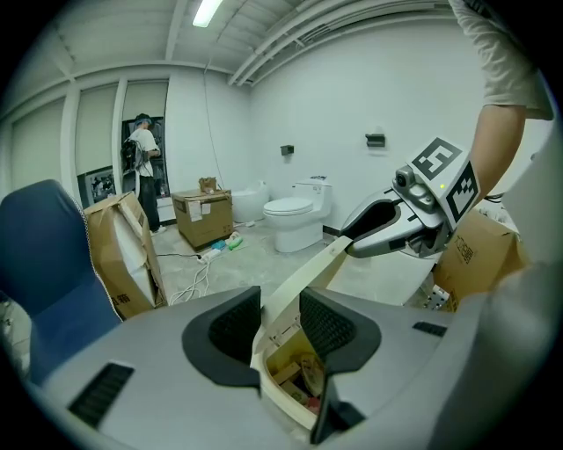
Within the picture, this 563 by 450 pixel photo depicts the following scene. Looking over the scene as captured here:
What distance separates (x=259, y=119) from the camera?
6.892 feet

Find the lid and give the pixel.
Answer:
(308, 273)

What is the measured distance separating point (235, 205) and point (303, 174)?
1083mm

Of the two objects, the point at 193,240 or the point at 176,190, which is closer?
the point at 193,240

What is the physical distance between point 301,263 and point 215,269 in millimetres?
735

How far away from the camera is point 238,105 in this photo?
207.4cm

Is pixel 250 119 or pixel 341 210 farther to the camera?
pixel 250 119

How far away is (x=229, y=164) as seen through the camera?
7.695 feet

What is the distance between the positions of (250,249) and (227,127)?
2.305 metres

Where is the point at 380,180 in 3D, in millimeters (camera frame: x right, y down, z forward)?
(979, -412, 1103)

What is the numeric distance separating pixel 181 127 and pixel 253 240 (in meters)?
2.216

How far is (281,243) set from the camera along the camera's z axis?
127.0 cm

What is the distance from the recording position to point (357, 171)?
124.8 centimetres

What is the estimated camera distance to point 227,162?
2.310 metres

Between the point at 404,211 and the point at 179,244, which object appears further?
the point at 179,244

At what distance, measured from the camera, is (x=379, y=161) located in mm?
1056

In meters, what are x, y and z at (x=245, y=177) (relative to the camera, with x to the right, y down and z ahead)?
(-0.717, -0.917, 2.626)

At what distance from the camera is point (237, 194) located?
1.907 meters
